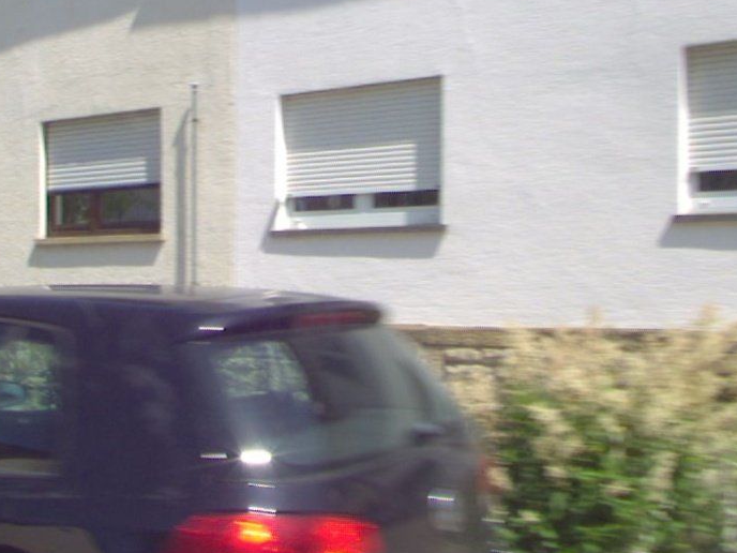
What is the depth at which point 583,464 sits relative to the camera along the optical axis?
532 cm

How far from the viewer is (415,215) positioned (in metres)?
10.0

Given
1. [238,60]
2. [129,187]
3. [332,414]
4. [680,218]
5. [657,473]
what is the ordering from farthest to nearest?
[129,187] > [238,60] > [680,218] > [657,473] > [332,414]

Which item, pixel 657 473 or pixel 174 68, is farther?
pixel 174 68

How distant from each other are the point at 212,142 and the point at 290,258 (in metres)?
1.53

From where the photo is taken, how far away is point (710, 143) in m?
8.81

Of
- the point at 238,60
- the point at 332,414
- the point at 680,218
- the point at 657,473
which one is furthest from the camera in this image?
the point at 238,60

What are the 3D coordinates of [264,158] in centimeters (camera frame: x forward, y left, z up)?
(1061, 108, 115)

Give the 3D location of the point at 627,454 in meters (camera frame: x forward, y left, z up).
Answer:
(5.47, -1.28, -0.86)

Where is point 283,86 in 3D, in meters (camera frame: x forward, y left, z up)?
(10.50, 0.88, 1.82)

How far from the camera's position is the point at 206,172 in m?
10.9

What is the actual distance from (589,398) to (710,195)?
171 inches

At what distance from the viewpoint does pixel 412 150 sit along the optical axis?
9.99 metres

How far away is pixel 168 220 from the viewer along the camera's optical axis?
11.1 meters

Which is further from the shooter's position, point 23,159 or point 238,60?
point 23,159

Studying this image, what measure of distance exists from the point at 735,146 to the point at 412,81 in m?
2.85

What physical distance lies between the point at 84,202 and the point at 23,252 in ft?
3.07

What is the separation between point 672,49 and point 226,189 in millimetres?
4448

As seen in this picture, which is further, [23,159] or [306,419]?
[23,159]

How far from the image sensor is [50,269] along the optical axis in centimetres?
1191

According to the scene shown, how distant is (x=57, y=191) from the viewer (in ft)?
39.4

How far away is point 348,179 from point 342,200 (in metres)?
0.44

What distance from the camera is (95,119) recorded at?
11.7 m
